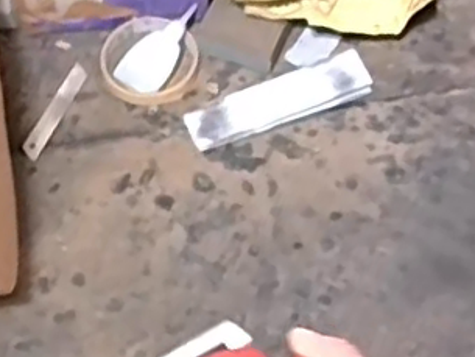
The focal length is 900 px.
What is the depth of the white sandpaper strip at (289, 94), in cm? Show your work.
Edge pixels: (189, 136), (368, 70)
True size ≈ 15.8 cm
Size in pixels = sqrt((368 - 189)^2 + (136 - 70)^2) = 191 px
Depth = focal length * true size / size in pixels = 900 * 15.8 / 191 = 74.5 cm
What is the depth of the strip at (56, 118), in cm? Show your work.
Edge pixels: (83, 67), (26, 156)
True size ≈ 9.0 cm
Size in pixels = sqrt((83 - 26)^2 + (156 - 67)^2) = 106 px
Depth = focal length * true size / size in pixels = 900 * 9.0 / 106 = 76.4 cm
